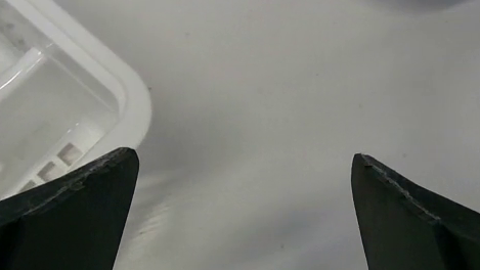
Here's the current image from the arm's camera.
Suppose a sheet of paper hides the photo's right half. Would most of the white dish rack at x=34, y=99 be hidden?
a: yes
b: no
b: no
To reach the white dish rack at x=34, y=99 from the image centre, should the gripper move away from or towards the image's right edge?
a: away from
b: towards
a: away from
